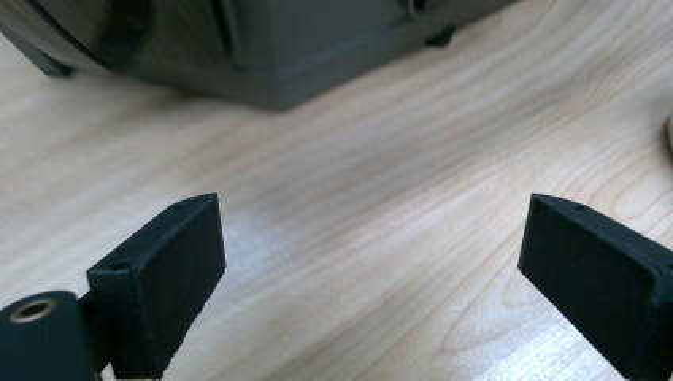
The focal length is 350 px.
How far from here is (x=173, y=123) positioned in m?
0.20

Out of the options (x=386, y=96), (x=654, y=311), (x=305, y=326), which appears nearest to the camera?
(x=654, y=311)

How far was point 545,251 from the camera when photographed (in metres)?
0.09

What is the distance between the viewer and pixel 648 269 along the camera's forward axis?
0.205ft

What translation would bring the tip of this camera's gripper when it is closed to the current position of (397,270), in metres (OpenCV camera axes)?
(0.020, 0.032, 0.055)

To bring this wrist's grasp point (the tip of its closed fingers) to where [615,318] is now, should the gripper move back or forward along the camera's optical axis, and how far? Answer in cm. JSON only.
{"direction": "back", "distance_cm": 4.3}

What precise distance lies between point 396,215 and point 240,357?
10.0cm

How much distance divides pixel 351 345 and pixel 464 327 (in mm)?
53

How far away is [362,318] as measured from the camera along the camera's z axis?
15.7 cm

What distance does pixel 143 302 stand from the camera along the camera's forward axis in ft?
0.21

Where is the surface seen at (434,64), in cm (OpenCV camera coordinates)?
(6.7, -8.7, 23.5)

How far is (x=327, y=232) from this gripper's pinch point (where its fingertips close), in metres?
0.07

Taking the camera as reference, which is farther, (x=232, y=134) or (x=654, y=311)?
(x=232, y=134)

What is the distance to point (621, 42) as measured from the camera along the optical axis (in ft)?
0.86

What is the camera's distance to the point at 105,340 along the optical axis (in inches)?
2.41

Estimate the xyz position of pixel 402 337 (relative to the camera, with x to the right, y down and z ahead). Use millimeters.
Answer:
(29, 66, 154)

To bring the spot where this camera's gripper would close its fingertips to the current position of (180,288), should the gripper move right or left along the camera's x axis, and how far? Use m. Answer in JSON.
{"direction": "left", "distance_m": 0.044}

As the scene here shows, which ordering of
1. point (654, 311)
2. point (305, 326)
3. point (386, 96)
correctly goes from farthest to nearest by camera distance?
point (386, 96) → point (305, 326) → point (654, 311)

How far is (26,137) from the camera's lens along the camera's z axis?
0.640ft

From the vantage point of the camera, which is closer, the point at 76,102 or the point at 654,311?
the point at 654,311

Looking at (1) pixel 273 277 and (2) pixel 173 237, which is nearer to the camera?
(2) pixel 173 237

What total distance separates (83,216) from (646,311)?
21.9 cm

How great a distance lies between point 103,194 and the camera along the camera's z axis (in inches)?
7.16

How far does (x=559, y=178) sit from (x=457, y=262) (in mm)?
85

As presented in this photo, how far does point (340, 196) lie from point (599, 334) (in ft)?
0.42

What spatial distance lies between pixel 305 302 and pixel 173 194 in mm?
91

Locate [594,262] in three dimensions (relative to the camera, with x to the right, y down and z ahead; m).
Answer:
(0.056, 0.016, 0.074)
